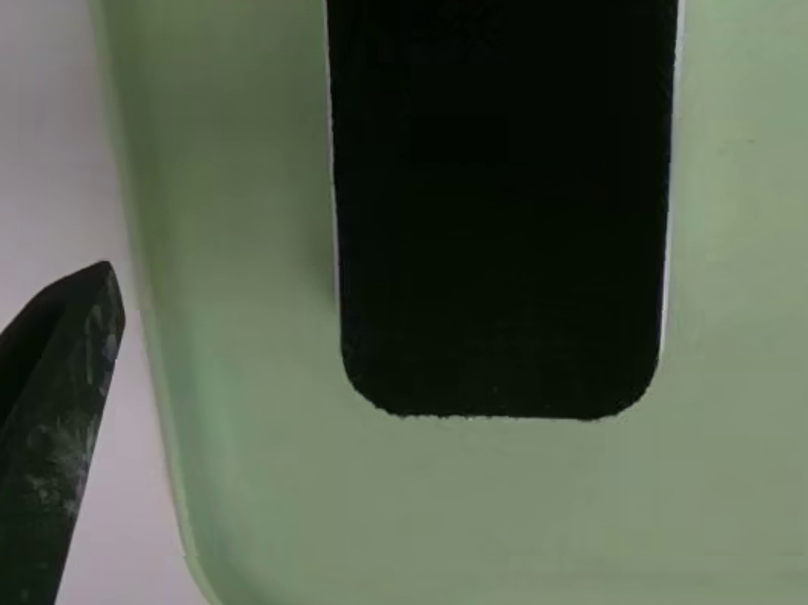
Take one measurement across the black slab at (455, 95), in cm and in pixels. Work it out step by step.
Physical size ~ 5.5 cm
Edge pixels: (331, 95), (672, 95)
Size in pixels = 672 - 331 = 341 px
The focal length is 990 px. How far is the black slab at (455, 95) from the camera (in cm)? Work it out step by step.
Depth = focal length * physical size / size in pixels = 990 * 5.5 / 341 = 16.0 cm
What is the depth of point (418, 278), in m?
0.170
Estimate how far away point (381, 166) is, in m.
0.165
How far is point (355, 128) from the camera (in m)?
0.164
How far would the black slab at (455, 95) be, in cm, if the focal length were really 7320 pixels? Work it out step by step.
Depth = focal length * physical size / size in pixels = 7320 * 5.5 / 341 = 118.1 cm
